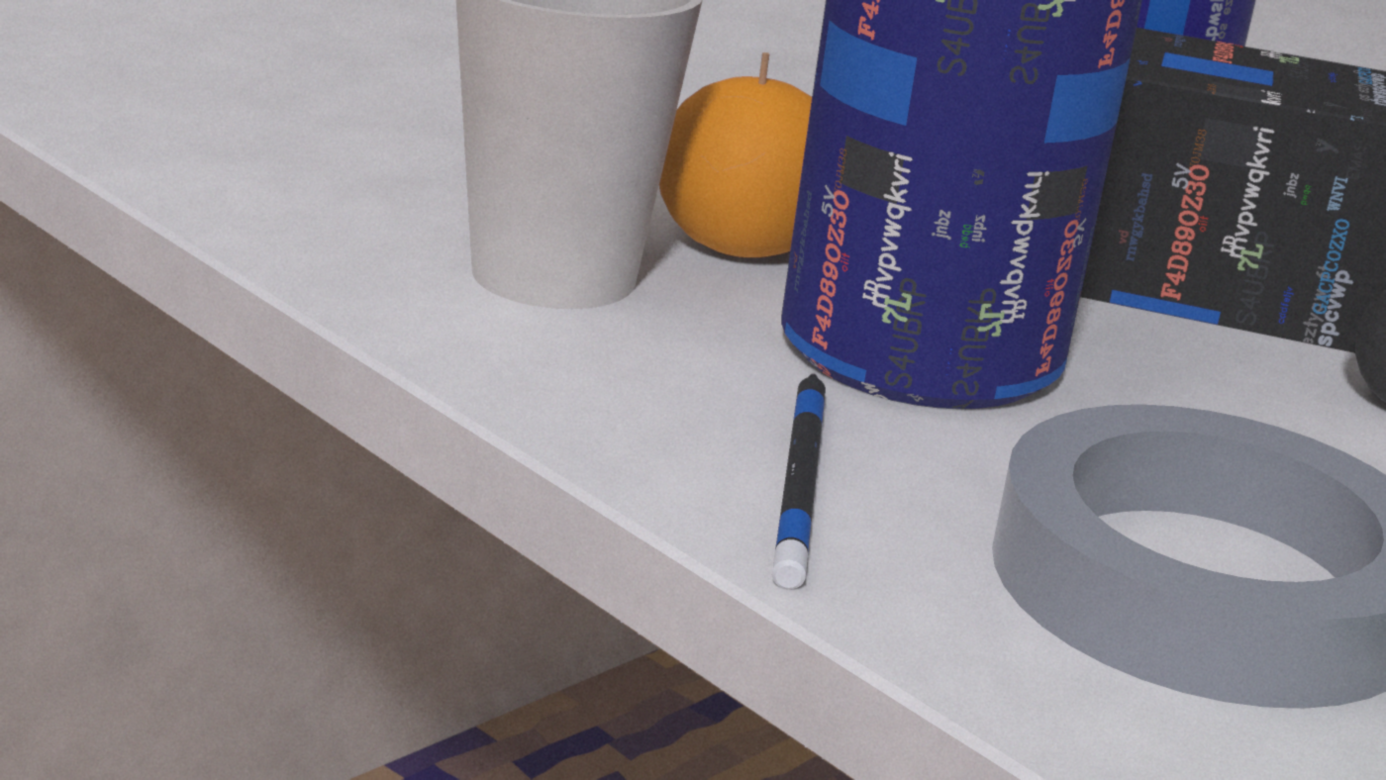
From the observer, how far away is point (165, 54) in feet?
2.645

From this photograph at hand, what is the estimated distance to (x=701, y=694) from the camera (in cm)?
154.2

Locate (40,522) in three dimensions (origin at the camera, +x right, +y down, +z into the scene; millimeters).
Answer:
(-370, 75, 1136)

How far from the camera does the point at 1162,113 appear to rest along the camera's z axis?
64.4 centimetres

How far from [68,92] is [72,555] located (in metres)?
0.476

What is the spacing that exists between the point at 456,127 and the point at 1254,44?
464 millimetres

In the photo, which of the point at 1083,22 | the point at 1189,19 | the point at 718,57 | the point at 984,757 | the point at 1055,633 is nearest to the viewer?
the point at 984,757

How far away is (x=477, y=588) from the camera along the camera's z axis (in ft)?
4.645

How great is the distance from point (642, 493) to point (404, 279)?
0.147 m

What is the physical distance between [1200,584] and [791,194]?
23.2cm

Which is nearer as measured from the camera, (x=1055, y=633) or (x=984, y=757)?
(x=984, y=757)

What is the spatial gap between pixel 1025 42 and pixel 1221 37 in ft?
0.783

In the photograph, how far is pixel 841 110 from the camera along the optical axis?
0.561 meters

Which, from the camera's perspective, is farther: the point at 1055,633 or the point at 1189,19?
the point at 1189,19

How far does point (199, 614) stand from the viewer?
124.5 centimetres

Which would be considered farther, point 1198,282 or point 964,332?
point 1198,282

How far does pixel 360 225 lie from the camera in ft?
2.175

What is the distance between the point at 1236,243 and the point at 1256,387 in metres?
0.056

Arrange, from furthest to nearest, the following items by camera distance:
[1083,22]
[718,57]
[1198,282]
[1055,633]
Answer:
[718,57], [1198,282], [1083,22], [1055,633]

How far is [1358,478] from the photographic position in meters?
0.516

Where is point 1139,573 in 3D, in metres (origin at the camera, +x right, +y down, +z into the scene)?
(0.102, 0.042, 0.457)

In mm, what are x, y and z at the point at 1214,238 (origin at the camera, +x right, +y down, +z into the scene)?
(170, -50, 655)

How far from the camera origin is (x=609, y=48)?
22.62 inches
